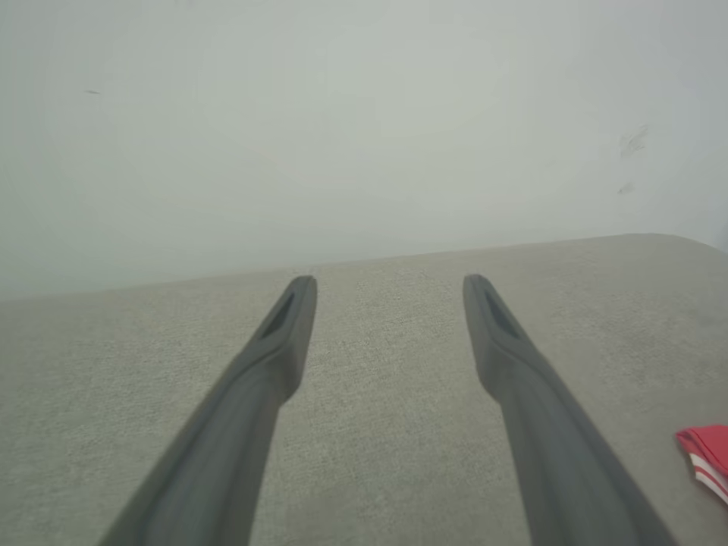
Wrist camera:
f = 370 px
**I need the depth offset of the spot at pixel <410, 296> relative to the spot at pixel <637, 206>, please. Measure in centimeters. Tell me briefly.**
About -35.6 cm.

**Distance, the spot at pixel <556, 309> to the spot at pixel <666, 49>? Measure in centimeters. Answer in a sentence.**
The distance is about 57.1 cm.

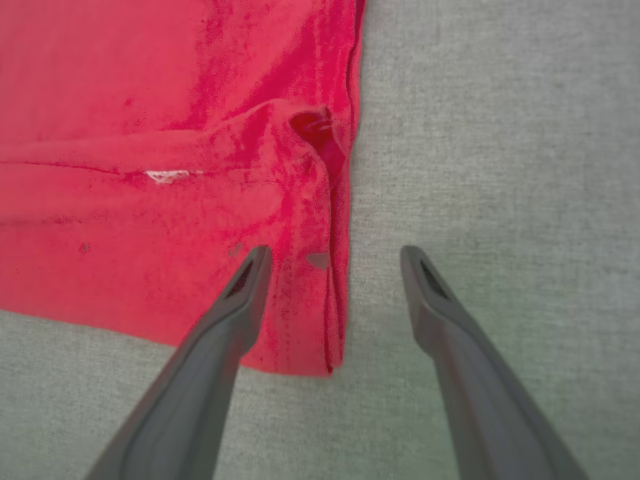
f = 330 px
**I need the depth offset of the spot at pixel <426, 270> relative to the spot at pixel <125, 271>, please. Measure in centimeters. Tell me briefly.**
About -5.0 cm.

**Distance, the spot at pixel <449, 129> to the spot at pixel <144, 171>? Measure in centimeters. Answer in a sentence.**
The distance is about 12.9 cm.

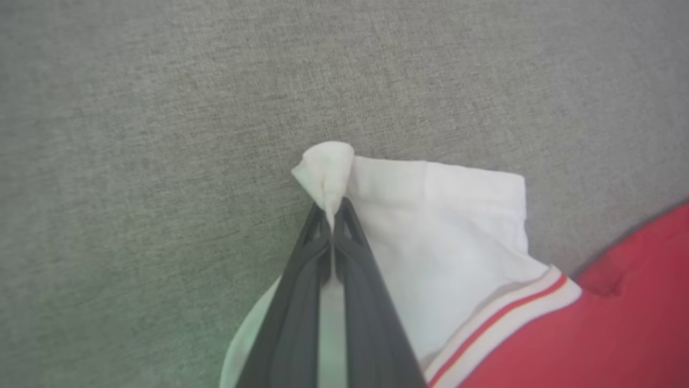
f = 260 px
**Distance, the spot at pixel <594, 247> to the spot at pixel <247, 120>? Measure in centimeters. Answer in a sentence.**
The distance is about 19.7 cm.

